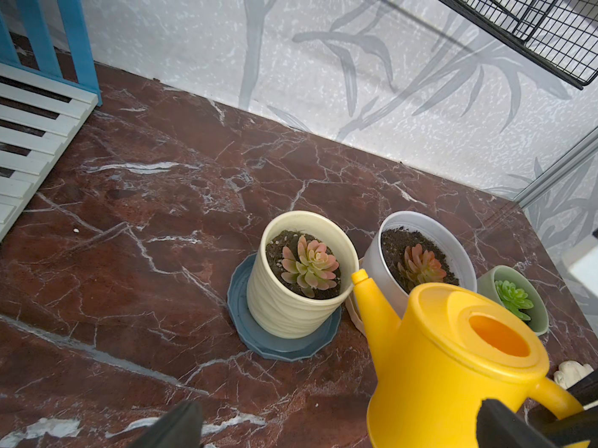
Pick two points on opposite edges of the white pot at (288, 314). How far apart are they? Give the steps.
Physical size ≈ 13.0 cm
Edge pixels: (282, 337), (322, 216)
Apparent size = sqrt((322 - 282)^2 + (337 - 216)^2) = 127 px
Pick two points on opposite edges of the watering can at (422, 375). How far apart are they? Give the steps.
Physical size ≈ 14.1 cm
Edge pixels: (367, 417), (508, 311)
Apparent size = sqrt((508 - 367)^2 + (417 - 311)^2) = 176 px
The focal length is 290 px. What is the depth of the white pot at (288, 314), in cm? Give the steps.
Depth = focal length * physical size / apparent size = 290 * 13.0 / 127 = 29.7 cm
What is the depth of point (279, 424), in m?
0.28
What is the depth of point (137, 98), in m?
0.43
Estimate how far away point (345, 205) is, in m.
0.50
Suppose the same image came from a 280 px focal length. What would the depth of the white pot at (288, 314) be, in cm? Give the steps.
Depth = focal length * physical size / apparent size = 280 * 13.0 / 127 = 28.7 cm
